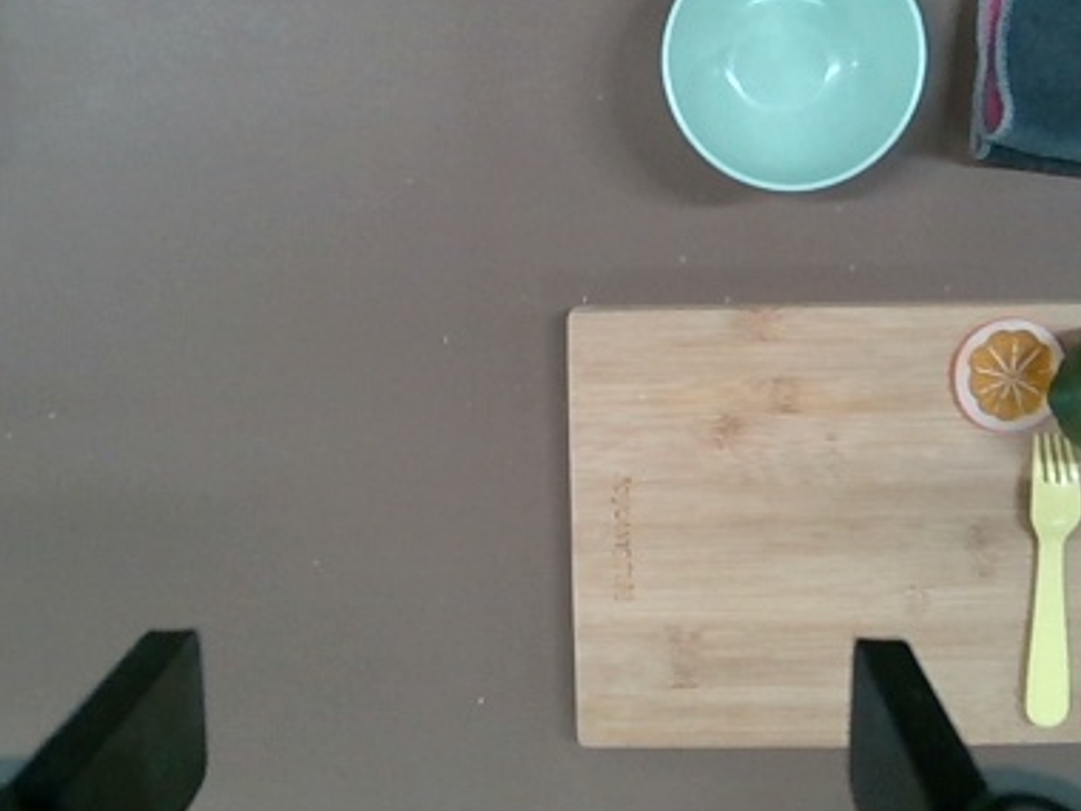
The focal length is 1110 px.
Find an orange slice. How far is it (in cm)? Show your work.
Location: (1005, 365)
Endpoints: (992, 427), (1018, 319)
Span in pixels = sqrt((1018 - 992)^2 + (427 - 319)^2) = 111 px
True span ≈ 5.6 cm
Depth = focal length * true span / span in pixels = 1110 * 5.6 / 111 = 56.0 cm
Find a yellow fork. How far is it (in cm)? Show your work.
Location: (1053, 513)
Endpoints: (1050, 724), (1058, 436)
Span in pixels = sqrt((1058 - 1050)^2 + (724 - 436)^2) = 288 px
True span ≈ 15.6 cm
Depth = focal length * true span / span in pixels = 1110 * 15.6 / 288 = 60.1 cm
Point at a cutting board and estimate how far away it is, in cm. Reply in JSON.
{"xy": [789, 499], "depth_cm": 57.1}
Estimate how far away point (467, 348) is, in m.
0.579
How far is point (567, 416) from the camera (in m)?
0.580
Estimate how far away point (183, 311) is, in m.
0.581
